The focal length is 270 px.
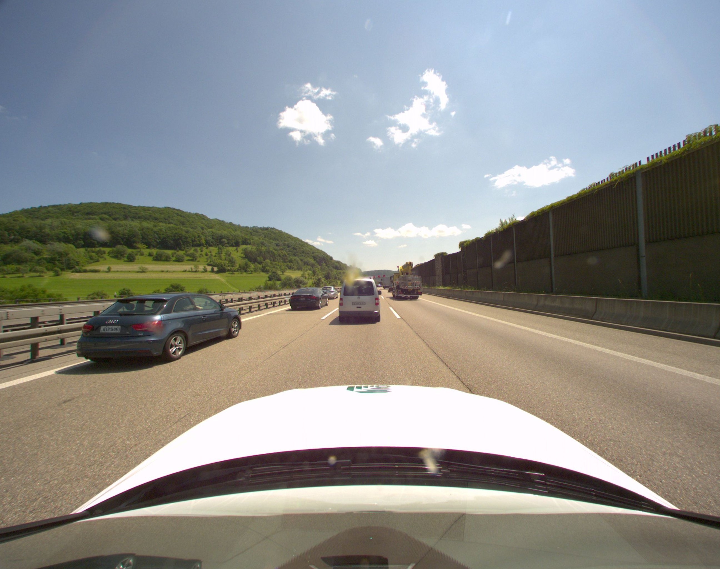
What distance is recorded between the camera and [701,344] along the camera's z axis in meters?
6.36

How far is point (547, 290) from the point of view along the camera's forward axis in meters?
15.9

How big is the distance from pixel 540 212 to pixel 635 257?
618cm

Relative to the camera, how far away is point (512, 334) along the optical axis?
25.6 ft

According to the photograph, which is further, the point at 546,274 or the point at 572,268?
the point at 546,274

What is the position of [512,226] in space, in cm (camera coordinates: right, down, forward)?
(1063, -403, 1937)

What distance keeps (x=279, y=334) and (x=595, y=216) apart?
47.6 feet

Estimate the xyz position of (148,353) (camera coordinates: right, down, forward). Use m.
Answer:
(-4.02, 1.29, 4.99)

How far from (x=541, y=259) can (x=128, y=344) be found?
19.0 m

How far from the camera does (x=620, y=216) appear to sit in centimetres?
1109

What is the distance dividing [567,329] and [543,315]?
4.38 meters

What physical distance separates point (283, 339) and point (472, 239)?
24271mm

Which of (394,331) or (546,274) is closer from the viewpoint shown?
(394,331)

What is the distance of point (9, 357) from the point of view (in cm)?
640

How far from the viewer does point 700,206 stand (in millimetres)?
8425

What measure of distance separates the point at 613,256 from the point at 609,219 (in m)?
1.61

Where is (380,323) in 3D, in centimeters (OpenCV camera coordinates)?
(63, 157, 1056)

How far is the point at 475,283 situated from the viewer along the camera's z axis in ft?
89.5

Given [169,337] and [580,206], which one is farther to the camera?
[580,206]

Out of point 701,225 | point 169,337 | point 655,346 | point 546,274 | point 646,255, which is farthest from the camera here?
point 546,274

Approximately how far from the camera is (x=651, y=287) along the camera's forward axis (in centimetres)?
992

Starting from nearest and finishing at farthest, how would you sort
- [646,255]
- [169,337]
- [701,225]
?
[169,337], [701,225], [646,255]

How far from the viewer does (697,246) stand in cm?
852
